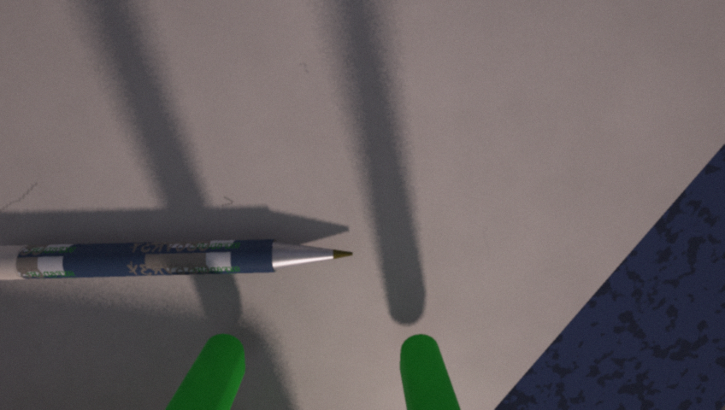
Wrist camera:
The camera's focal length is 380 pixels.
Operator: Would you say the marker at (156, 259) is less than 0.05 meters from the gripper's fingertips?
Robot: No.
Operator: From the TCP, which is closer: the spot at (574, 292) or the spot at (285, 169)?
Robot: spot at (285, 169)
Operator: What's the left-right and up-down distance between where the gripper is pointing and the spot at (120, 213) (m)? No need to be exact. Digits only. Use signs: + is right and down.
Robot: (-0.07, -0.05)
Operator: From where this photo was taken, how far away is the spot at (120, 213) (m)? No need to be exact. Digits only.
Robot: 0.13
